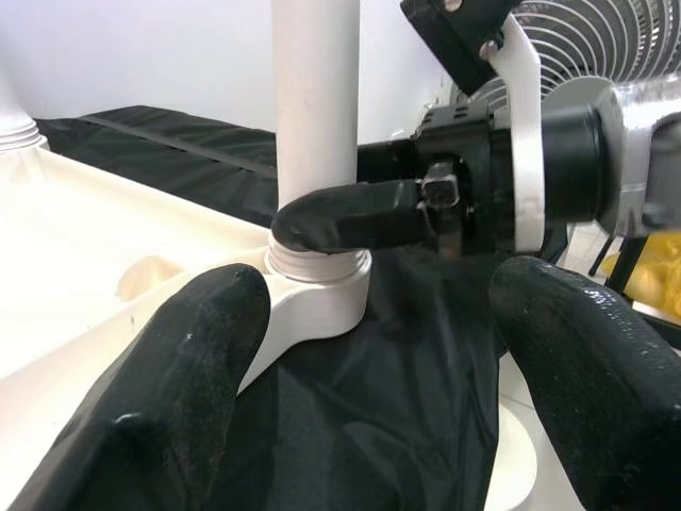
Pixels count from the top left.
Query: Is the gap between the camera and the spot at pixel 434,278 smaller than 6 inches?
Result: no
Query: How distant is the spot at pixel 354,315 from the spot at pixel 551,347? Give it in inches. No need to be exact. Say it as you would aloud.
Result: six inches
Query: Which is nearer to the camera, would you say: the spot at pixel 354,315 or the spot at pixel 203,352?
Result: the spot at pixel 203,352
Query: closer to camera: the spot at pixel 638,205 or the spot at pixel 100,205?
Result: the spot at pixel 638,205
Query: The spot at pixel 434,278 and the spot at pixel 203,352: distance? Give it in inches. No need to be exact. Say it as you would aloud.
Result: eight inches
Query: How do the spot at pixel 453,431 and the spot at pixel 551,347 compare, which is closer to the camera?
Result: the spot at pixel 551,347
